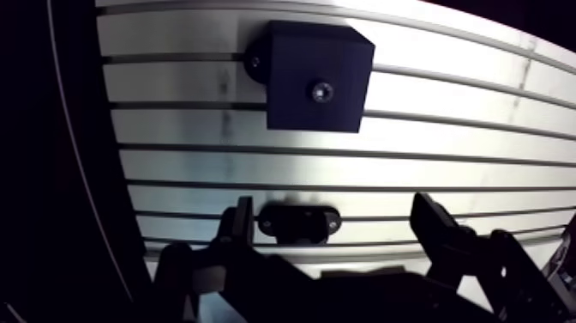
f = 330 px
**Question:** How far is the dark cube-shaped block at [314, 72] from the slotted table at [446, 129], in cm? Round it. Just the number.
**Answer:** 20

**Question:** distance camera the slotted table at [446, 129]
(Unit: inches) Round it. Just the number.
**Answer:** 13

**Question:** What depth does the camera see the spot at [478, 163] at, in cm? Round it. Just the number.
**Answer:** 37

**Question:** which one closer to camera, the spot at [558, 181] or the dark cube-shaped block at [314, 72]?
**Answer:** dark cube-shaped block at [314, 72]

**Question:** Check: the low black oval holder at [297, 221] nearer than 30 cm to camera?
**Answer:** no

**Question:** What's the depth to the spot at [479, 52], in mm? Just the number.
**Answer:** 286

